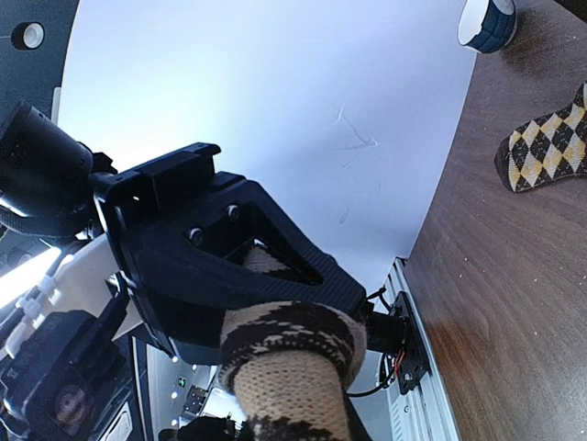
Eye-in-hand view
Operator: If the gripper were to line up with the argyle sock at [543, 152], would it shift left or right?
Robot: Right.
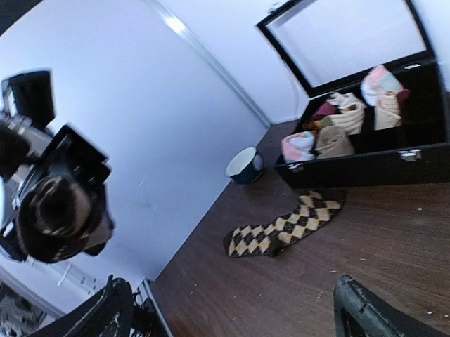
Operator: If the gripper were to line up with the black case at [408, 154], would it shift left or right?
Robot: Right.
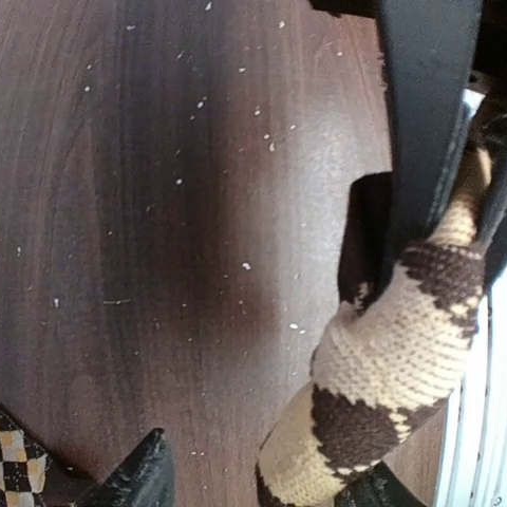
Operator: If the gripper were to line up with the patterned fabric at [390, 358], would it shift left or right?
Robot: Right.
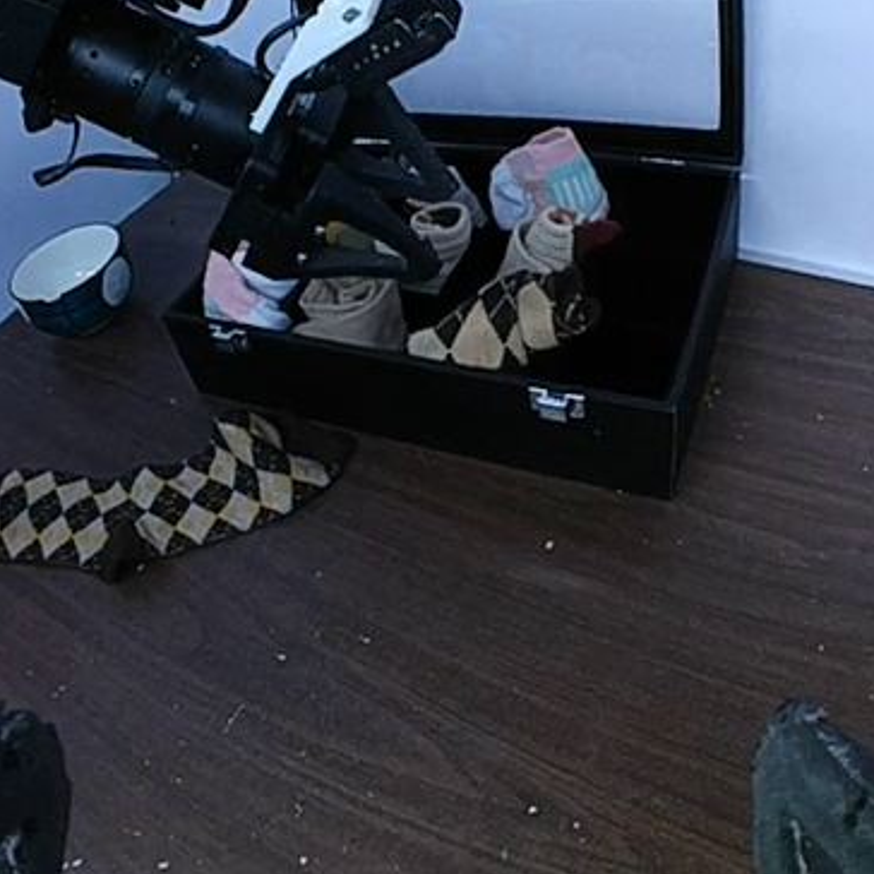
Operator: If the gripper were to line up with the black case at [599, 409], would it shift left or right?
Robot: Right.
